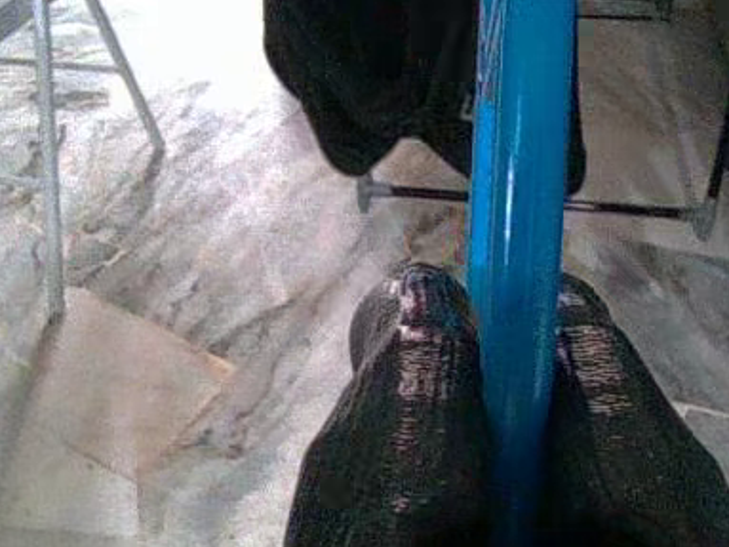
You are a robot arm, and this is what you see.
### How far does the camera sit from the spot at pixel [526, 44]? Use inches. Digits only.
2.5

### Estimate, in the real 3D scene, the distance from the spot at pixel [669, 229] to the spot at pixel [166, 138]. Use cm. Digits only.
83.4

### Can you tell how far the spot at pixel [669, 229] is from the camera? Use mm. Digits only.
1124

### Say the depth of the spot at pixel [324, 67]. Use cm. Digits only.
68.3

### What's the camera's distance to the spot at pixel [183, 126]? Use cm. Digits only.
135.6

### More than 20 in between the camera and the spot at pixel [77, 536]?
yes

